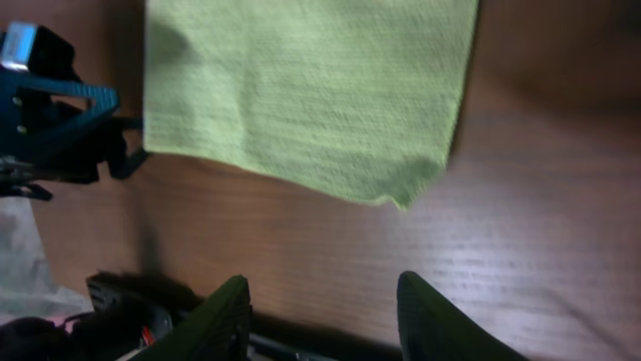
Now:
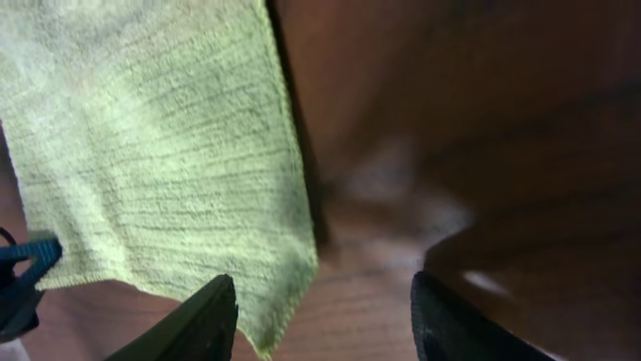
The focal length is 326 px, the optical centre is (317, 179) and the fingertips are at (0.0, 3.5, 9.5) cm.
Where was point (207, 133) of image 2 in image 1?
[389, 59]
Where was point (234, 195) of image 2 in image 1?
[386, 107]
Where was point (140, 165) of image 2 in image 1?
[297, 68]
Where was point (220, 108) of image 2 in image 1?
[408, 43]
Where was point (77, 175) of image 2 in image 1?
[215, 63]
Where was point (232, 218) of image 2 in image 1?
[377, 123]
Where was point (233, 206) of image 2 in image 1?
[382, 115]
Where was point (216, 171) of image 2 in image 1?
[378, 88]
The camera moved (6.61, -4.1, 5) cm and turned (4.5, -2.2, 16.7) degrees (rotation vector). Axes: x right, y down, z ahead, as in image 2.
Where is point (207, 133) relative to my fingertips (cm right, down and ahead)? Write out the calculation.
Match in image 1: (389, 59)
Lens distortion: small
Without the rotation = (389, 59) rotated by (-4.5, 2.2, -16.7) degrees = (367, 69)
Parallax in x = 367 − 207 = 160 px
Pixels from centre = 367 − 317 = 50 px
Depth = (focal length × move right − pixels from centre × move ahead) / parallax = (326 × 6.61 − 50 × 5) / 160 = (2154.86 − 250) / 160 = 1904.86 / 160 = 11.9 cm
Right of the camera = (x − centre x) × depth / focal length = (207 − 317) × 11.9 / 326 = -4.0 cm
Down from the camera = (y − centre y) × depth / focal length = (133 − 179) × 11.9 / 326 = -1.7 cm
From the fingertips = (right, down, depth) − fingertips = (-4.0, -1.7, 11.9) − (0.0, 3.5, 9.5) = (-4.0, -5.2, 2.4) cm
Is that point where the fingertips would close? no
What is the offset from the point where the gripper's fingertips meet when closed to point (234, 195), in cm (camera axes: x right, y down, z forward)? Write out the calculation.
Match in image 1: (386, 107)
Lens distortion: small
Without the rotation = (386, 107) rotated by (-4.5, 2.2, -16.7) degrees = (378, 114)
Parallax in x = 378 − 234 = 144 px
Pixels from centre = 378 − 317 = 61 px
Depth = (focal length × move right − pixels from centre × move ahead) / parallax = (326 × 6.61 − 61 × 5) / 144 = (2154.86 − 305) / 144 = 1849.86 / 144 = 12.8 cm
Right of the camera = (x − centre x) × depth / focal length = (234 − 317) × 12.8 / 326 = -3.3 cm
Down from the camera = (y − centre y) × depth / focal length = (195 − 179) × 12.8 / 326 = 0.6 cm
From the fingertips = (right, down, depth) − fingertips = (-3.3, 0.6, 12.8) − (0.0, 3.5, 9.5) = (-3.3, -2.9, 3.3) cm
Is that point where the fingertips would close? no
